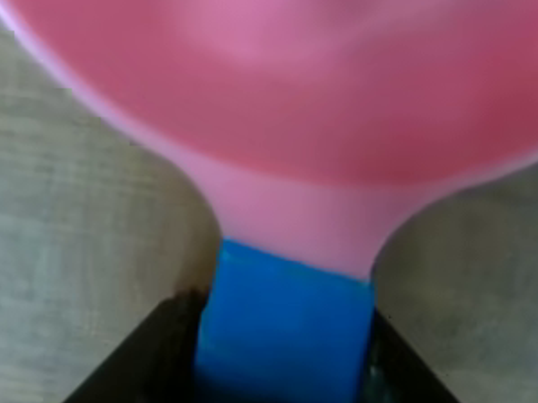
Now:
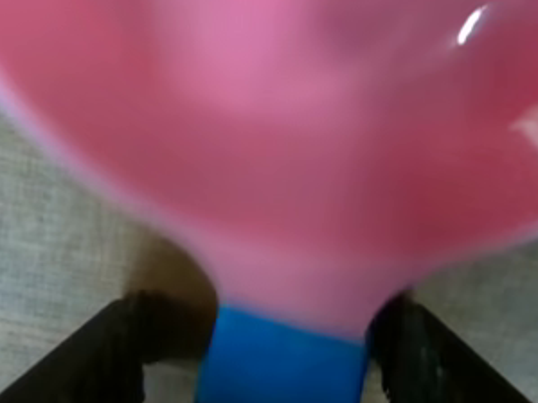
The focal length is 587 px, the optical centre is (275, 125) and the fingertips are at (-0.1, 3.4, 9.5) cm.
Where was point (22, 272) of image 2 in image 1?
[16, 329]
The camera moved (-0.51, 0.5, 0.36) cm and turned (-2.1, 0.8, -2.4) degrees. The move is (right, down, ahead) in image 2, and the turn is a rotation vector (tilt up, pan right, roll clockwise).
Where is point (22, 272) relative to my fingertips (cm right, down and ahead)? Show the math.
Match in image 1: (16, 329)
Lens distortion: small
With the camera's turn undone = (16, 329) rotated by (2.1, -0.8, 2.4) degrees = (1, 295)
Parallax in y = 295 - 272 = 23 px
Pixels from centre = 295 - 125 = 170 px
Depth = (focal length * move down - pixels from centre * move ahead) / parallax = (587 * 0.5 - 170 * 0.36) / 23 = (293.5 - 61.2) / 23 = 232.3 / 23 = 10.1 cm
Right of the camera = (x - centre x) * depth / focal length = (22 - 275) * 10.1 / 587 = -4.4 cm
Down from the camera = (y - centre y) * depth / focal length = (272 - 125) * 10.1 / 587 = 2.5 cm
Offset = (right, down, depth) - fingertips = (-4.4, 2.5, 10.1) - (-0.1, 3.4, 9.5) = (-4.3, -0.9, 0.6) cm
Between the fingers? maybe
